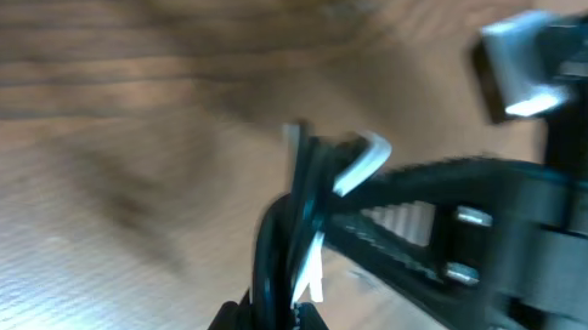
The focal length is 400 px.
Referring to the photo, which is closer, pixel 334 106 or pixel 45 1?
pixel 45 1

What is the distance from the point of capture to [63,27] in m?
0.218

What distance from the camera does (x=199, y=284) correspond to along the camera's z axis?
268 millimetres

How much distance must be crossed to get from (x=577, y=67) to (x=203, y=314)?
0.249 m

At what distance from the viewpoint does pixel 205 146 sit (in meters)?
0.276

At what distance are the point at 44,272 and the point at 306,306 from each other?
0.184 metres

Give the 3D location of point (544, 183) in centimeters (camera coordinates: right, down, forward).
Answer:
(8.1, 0.6, 13.2)

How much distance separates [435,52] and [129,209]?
40.5 centimetres

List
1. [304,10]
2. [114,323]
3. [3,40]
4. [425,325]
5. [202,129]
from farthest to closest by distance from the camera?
1. [425,325]
2. [304,10]
3. [202,129]
4. [114,323]
5. [3,40]

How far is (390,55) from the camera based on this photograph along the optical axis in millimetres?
427

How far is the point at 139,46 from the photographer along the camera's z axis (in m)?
0.246

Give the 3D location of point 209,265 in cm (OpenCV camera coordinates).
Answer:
(-6.0, 7.1, 27.4)

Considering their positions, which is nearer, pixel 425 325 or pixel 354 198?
pixel 354 198

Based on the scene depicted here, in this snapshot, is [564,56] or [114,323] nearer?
[564,56]

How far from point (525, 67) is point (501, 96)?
14 millimetres

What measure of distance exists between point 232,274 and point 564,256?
0.212 m

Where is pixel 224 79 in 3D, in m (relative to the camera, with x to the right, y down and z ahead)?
(-0.051, -0.062, 0.288)

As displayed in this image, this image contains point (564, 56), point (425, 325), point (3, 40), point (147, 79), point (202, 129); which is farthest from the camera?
point (425, 325)

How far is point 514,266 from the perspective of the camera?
5.21 inches

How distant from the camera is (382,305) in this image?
0.406m

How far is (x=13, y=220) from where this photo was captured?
197mm

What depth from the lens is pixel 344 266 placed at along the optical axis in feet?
1.211

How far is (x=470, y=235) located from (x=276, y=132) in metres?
0.198
